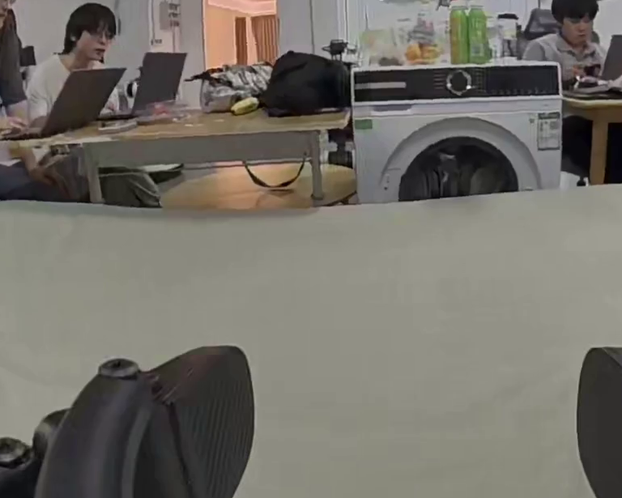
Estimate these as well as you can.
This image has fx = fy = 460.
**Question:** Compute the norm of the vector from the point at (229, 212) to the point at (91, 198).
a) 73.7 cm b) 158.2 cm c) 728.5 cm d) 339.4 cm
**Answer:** a

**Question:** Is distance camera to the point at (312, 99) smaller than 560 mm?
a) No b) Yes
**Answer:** a

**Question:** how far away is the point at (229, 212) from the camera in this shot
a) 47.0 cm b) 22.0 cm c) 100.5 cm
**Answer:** c

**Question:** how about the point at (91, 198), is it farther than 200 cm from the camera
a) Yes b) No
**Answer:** b

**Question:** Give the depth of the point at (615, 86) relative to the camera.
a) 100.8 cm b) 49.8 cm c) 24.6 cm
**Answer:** a

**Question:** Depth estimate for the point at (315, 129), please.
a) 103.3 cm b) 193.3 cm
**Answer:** a

